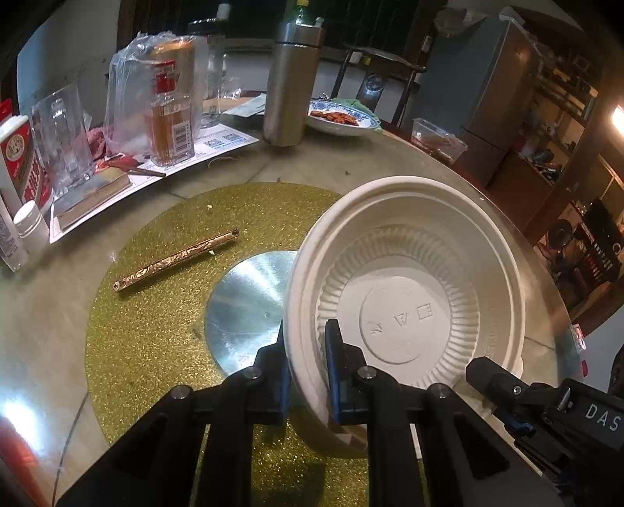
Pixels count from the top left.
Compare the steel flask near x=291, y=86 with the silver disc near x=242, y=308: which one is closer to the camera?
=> silver disc
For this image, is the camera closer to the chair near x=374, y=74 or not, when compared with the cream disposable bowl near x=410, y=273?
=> no
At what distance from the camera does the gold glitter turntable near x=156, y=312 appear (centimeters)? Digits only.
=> 14.3
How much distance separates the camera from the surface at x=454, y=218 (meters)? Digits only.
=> 0.127
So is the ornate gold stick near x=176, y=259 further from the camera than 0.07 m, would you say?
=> yes
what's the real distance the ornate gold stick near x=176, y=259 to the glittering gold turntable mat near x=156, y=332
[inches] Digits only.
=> 2.2
